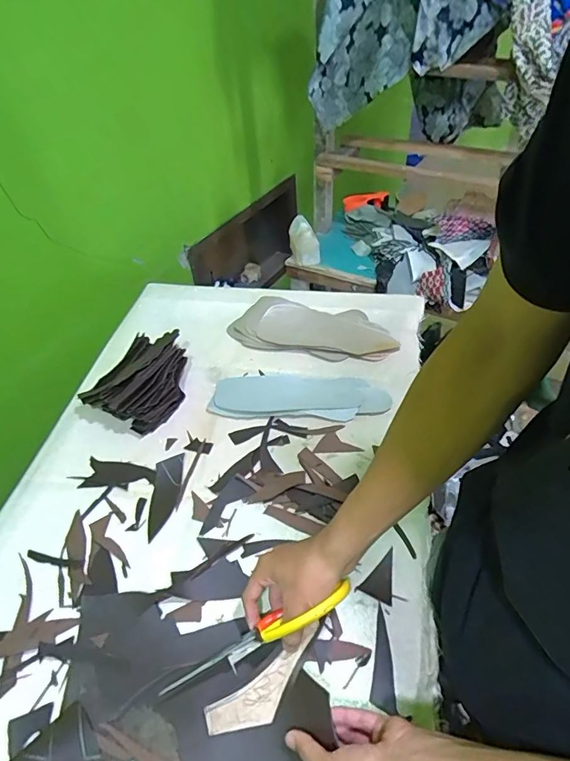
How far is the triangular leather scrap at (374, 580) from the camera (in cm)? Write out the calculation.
Edge pixels: (391, 547), (390, 606)
Actual size: about 7.4 cm
Size in pixels = sqrt((391 - 390)^2 + (606 - 547)^2) = 59 px
Focal length: about 450 px
Distance from the camera = focal length * actual size / size in pixels = 450 * 7.4 / 59 = 56.4 cm
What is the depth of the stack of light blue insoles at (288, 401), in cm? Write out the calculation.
Edge pixels: (212, 395), (392, 401)
Actual size: about 30.9 cm
Size in pixels = sqrt((392 - 212)^2 + (401 - 395)^2) = 180 px
Distance from the camera = focal length * actual size / size in pixels = 450 * 30.9 / 180 = 77.2 cm
